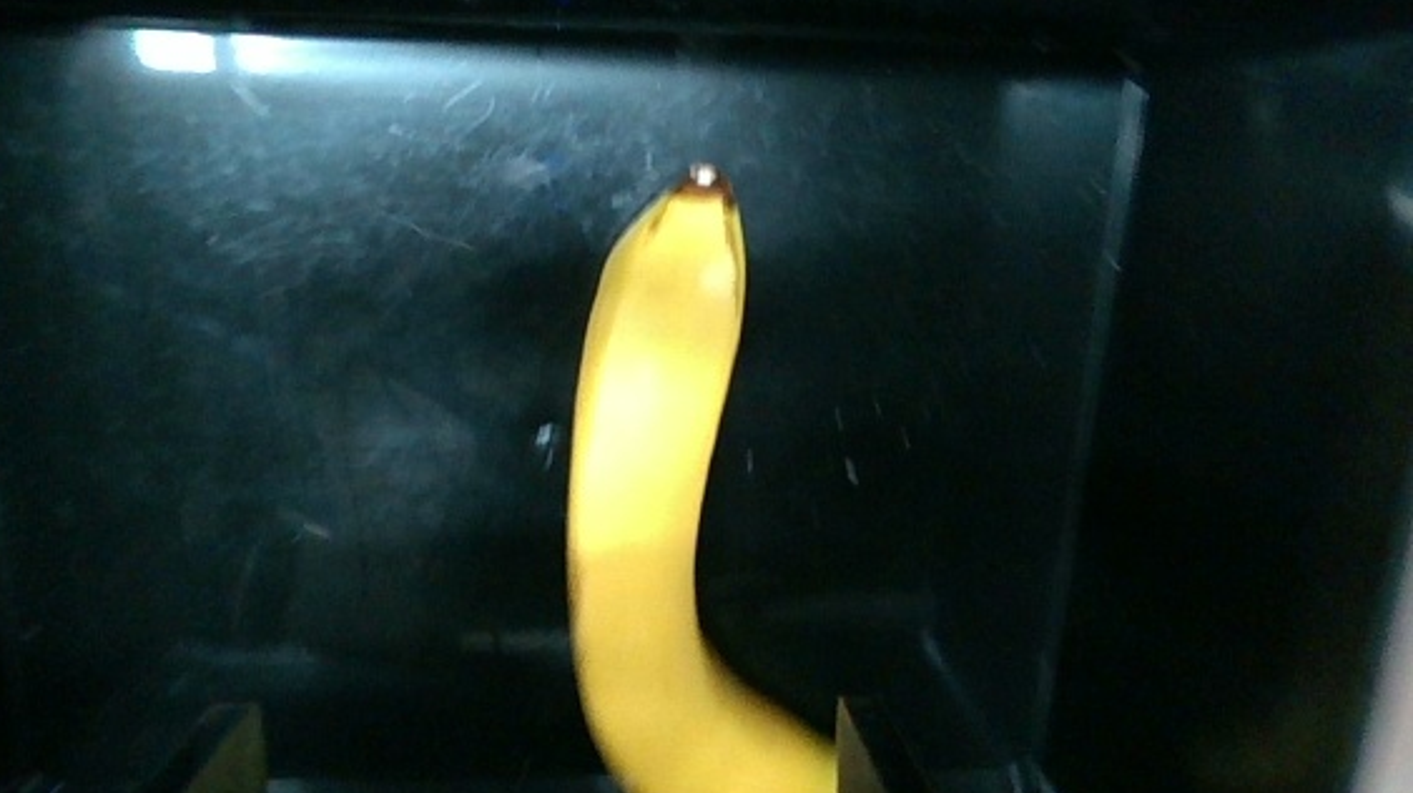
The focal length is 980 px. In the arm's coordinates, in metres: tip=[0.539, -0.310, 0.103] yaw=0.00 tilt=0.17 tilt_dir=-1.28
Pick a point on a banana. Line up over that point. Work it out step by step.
Banana: pixel (661, 498)
Going straight down, the gripper lands at: (559, 542)
Gap right in the image ≈ 0.025 m
Gap up in the image ≈ 0.011 m
Image right, in the arm's axes = (cos(yaw), sin(yaw)) = (cos(0.00), sin(0.00)) = (1.000, 0.000)
Image up, in the arm's axes = (-sin(yaw), cos(yaw)) = (0.000, 1.000)
Move = gap right × image right + gap up × image up = 0.025 × (1.000, 0.000) + 0.011 × (0.000, 1.000) = (0.025, 0.011) m
New position = tip + move = (0.539, -0.310) + (0.025, 0.011) = (0.564, -0.299) m
Length of the move = √(0.025² + 0.011²) = 0.027 m
Lined up already (within 0.02 m)? 0.027 ≥ 0.02, so no
